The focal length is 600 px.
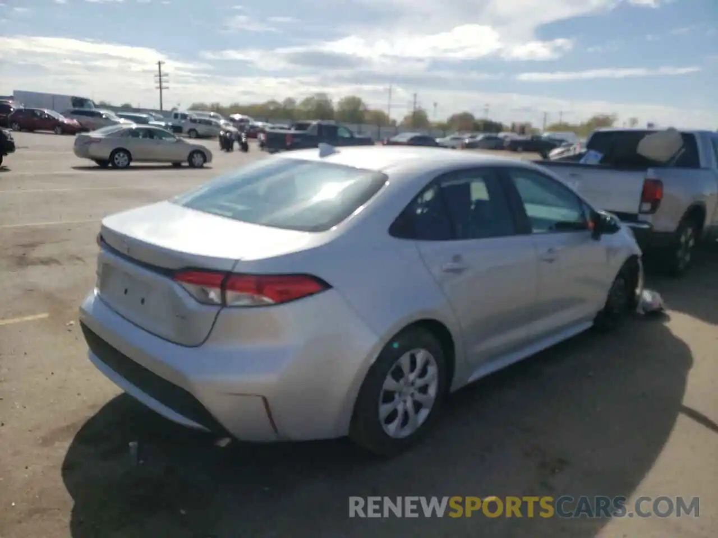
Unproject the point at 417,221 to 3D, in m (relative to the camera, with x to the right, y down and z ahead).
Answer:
(0.33, -0.27, 3.38)

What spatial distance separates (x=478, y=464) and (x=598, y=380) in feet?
5.58

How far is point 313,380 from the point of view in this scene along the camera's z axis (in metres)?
2.82

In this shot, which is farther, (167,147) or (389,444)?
(167,147)

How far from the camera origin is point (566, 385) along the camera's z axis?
445 centimetres

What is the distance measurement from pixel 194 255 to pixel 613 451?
105 inches

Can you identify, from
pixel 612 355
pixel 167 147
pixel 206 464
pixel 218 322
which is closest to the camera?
pixel 218 322

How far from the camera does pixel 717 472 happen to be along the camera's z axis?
3.40 metres

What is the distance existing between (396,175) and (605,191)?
14.7 ft

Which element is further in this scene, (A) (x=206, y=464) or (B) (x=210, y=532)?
(A) (x=206, y=464)

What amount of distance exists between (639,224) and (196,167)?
17716 millimetres

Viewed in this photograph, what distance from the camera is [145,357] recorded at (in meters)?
2.93

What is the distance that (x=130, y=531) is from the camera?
2.68 m

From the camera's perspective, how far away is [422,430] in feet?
11.4

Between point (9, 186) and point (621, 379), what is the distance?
13.4 m

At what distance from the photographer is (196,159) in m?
21.7

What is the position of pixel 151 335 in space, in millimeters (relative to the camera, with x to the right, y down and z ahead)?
(-1032, 330, 2967)

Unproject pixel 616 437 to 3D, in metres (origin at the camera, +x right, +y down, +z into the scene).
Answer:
(1.61, 1.05, 3.72)

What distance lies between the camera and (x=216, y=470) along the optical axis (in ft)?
10.5

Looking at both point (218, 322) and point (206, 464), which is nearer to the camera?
point (218, 322)

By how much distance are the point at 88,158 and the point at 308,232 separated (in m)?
19.0

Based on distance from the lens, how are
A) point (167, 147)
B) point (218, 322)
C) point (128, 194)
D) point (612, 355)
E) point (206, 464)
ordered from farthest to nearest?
point (167, 147) → point (128, 194) → point (612, 355) → point (206, 464) → point (218, 322)

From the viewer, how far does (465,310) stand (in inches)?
139
